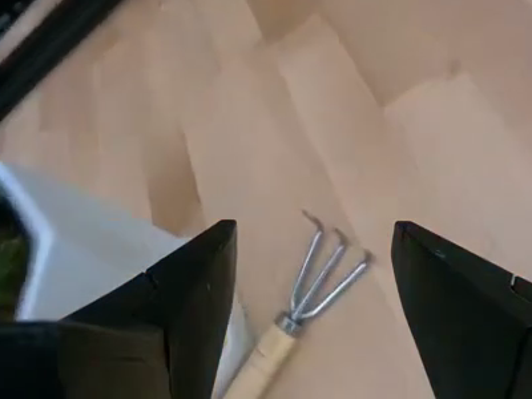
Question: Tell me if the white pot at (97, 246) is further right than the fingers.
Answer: no

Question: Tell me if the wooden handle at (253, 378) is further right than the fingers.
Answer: no

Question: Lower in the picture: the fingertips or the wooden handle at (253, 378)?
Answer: The wooden handle at (253, 378).

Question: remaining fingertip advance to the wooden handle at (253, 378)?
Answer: 8.1 centimetres.

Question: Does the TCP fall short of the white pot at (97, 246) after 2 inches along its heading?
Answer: yes

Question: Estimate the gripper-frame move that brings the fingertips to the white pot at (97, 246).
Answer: Left: 8.4 centimetres, down: 3.9 centimetres, forward: 6.1 centimetres.

